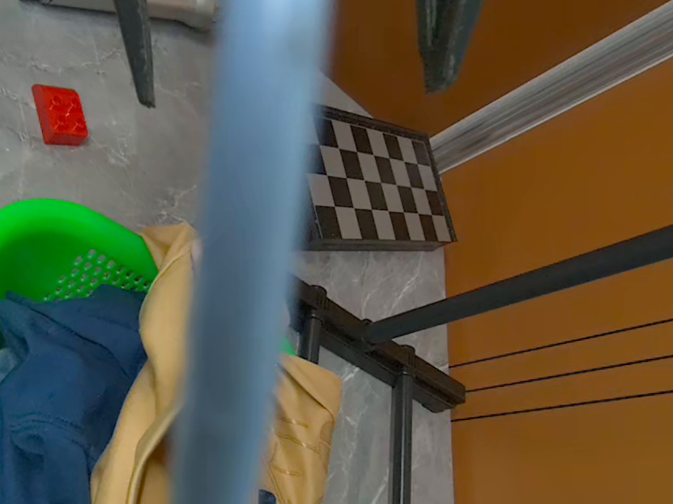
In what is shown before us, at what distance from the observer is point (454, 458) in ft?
2.460

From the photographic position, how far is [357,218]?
664 millimetres

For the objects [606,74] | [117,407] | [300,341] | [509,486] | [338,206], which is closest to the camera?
[117,407]

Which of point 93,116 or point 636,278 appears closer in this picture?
point 93,116

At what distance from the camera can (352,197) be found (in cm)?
66.9

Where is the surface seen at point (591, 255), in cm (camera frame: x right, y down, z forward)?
(19.3, 0.7, 48.6)

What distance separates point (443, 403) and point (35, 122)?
54.9 centimetres

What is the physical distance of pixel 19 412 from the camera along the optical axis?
234mm

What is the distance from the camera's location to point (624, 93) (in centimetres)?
81.8

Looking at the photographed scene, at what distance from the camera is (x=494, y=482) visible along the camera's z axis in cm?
70.5

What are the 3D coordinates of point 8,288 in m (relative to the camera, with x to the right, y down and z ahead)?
(-0.203, 0.020, 0.302)

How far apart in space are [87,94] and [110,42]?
6.6 centimetres

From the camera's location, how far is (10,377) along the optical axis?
25.1 cm

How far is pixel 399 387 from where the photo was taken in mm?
652

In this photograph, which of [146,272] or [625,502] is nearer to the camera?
[146,272]

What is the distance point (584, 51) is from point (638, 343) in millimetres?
376

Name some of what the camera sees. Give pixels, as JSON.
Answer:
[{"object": "hanger wire", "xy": [240, 265]}]

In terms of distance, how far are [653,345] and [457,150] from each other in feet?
1.320
